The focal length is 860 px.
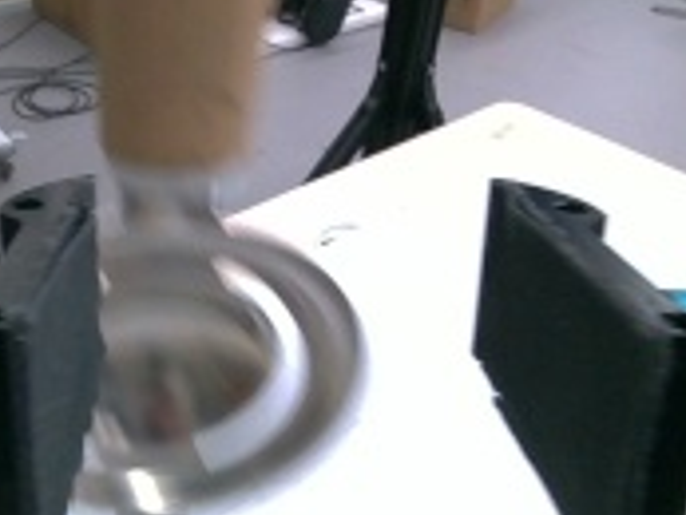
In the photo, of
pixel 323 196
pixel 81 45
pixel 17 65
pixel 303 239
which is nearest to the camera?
pixel 303 239

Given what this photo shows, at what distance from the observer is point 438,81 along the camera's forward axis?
2.55 metres

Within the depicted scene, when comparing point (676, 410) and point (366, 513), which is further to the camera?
point (366, 513)

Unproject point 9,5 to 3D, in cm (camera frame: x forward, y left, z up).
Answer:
(259.4, 106.6, 80.7)

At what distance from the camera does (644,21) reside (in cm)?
321.2

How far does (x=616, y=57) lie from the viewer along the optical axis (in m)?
2.88

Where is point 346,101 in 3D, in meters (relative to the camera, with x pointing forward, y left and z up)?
(2.367, -0.003, 0.429)

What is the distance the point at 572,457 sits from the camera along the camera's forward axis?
0.09 m

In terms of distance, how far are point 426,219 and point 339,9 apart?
6.701 ft

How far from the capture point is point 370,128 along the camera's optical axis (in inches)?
65.62

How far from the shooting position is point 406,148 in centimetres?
78.8

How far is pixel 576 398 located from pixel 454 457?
1.368 ft

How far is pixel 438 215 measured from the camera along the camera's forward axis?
27.32 inches

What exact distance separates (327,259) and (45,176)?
1.36 meters

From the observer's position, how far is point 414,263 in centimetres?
63.8

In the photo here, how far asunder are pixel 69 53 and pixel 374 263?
78.36 inches

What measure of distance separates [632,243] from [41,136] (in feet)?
5.21

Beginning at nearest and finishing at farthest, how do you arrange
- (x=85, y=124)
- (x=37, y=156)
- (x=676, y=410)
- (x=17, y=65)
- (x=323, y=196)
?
(x=676, y=410)
(x=323, y=196)
(x=37, y=156)
(x=85, y=124)
(x=17, y=65)

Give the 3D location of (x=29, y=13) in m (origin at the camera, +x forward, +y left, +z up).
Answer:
(2.554, 0.983, 0.766)

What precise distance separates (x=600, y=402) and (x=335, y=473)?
399 millimetres

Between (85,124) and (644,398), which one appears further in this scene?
(85,124)

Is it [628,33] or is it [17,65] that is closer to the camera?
[17,65]

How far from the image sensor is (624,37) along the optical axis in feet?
10.02
